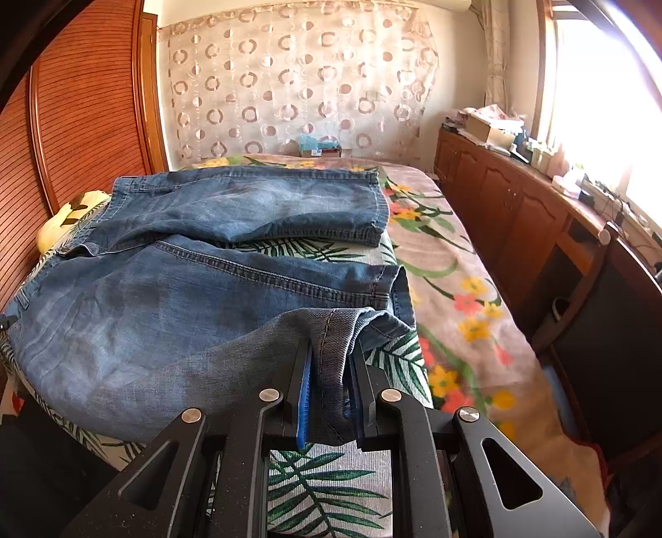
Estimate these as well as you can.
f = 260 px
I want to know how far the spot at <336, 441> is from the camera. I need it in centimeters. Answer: Its depth is about 9.9 cm.
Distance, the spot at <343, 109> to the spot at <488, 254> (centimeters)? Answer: Straight line: 145.9 cm.
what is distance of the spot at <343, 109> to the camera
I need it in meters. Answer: Roughly 1.625 m from the viewpoint.
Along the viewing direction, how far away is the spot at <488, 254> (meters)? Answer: It's 1.213 m away.
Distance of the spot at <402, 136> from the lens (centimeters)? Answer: About 170.8 cm from the camera.
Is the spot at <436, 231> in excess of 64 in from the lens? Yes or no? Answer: No.
